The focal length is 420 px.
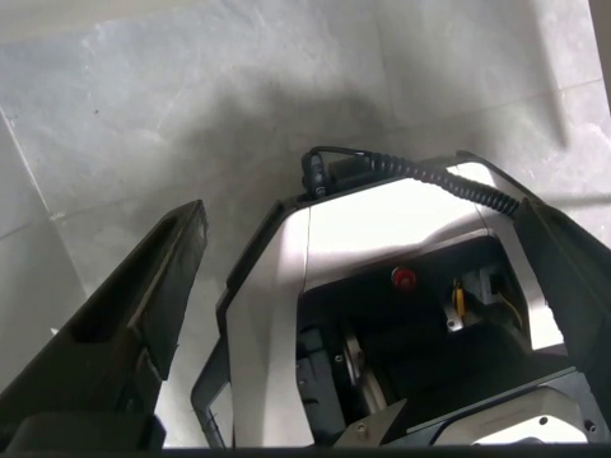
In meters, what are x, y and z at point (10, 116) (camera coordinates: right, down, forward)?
(-0.402, -0.154, 0.593)

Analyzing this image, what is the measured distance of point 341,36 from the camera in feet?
2.061

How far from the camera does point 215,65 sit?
0.612 metres

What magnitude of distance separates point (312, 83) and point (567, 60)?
0.458 m

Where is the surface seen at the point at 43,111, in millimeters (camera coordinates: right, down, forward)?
(-361, -163, 598)

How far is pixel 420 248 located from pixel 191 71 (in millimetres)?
410

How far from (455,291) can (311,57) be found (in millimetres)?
402

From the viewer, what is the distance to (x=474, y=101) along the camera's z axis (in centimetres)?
69.2

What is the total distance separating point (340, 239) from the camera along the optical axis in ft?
1.539

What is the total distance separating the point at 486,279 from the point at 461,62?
0.374 meters

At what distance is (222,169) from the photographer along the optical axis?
25.97 inches

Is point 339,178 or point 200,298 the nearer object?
point 339,178

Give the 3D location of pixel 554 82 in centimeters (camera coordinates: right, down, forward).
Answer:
(44.2, -26.2, 70.4)

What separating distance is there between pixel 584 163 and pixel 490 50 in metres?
0.301

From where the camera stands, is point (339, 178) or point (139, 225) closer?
point (339, 178)

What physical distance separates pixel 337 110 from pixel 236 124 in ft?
0.528

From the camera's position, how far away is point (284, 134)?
2.159 feet

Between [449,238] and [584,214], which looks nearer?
[449,238]

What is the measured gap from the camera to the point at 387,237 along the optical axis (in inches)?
18.71

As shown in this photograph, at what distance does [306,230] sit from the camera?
0.462m

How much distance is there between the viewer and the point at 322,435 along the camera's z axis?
53.0cm
